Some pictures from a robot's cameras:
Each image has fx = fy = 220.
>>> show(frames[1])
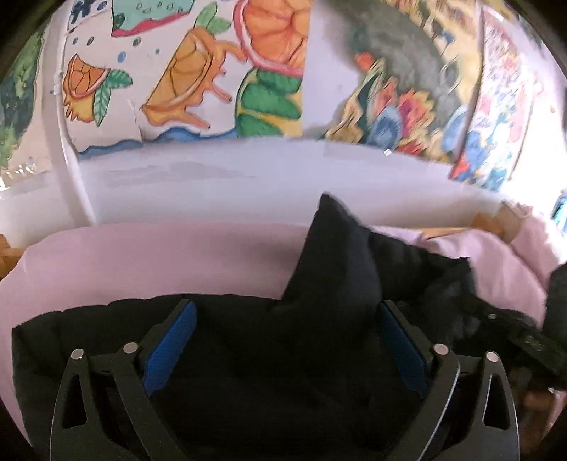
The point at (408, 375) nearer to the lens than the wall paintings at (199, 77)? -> Yes.
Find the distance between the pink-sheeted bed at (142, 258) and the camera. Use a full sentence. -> The pink-sheeted bed at (142, 258) appears at a camera distance of 0.147 m.
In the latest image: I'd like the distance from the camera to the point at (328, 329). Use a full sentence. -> The point at (328, 329) sits 0.099 m from the camera.
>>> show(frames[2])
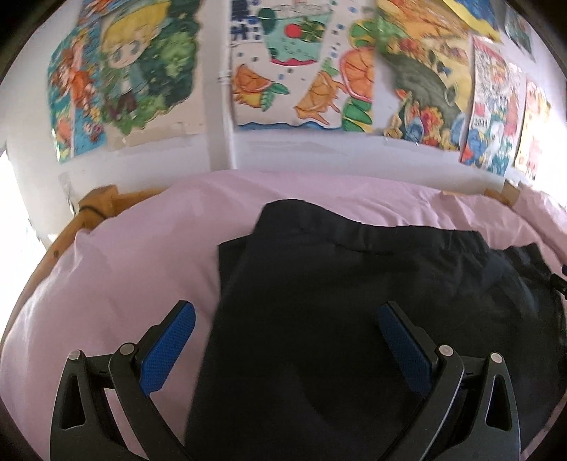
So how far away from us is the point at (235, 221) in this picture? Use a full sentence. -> The point at (235, 221) is at a depth of 0.224 m.
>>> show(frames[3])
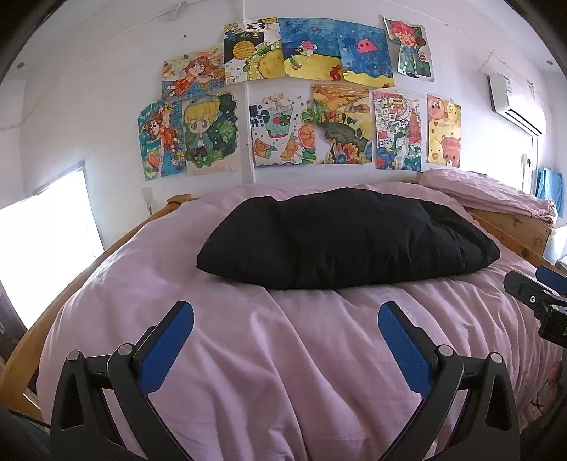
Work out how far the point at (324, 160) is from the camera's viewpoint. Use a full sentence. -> The camera depth at the point at (324, 160) is 0.860 m.
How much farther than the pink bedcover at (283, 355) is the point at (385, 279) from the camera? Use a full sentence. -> Behind the pink bedcover at (283, 355), at a greater camera distance, sits the point at (385, 279), by 0.100 m.
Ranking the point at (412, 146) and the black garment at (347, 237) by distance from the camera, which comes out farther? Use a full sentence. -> Of the point at (412, 146) and the black garment at (347, 237), the more distant from the viewpoint is the point at (412, 146).
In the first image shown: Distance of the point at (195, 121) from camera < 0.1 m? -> No.
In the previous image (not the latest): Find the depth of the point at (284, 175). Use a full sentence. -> Relative to the camera, the point at (284, 175) sits at a depth of 0.332 m.
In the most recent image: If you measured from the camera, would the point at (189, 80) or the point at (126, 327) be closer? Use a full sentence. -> Depth-wise, of the point at (189, 80) and the point at (126, 327), the nearer is the point at (126, 327).
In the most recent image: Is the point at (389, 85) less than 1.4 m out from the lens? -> Yes.
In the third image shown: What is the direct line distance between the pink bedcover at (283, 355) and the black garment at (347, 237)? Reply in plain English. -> Straight-line distance, the pink bedcover at (283, 355) to the black garment at (347, 237): 0.166 m.
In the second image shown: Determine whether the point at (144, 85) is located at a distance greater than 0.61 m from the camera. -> No.
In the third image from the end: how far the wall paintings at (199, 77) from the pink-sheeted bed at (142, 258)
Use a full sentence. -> In the real scene, the wall paintings at (199, 77) and the pink-sheeted bed at (142, 258) are separated by 0.160 m, point to point.
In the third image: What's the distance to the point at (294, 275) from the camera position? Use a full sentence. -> The point at (294, 275) appears at a camera distance of 0.264 m.
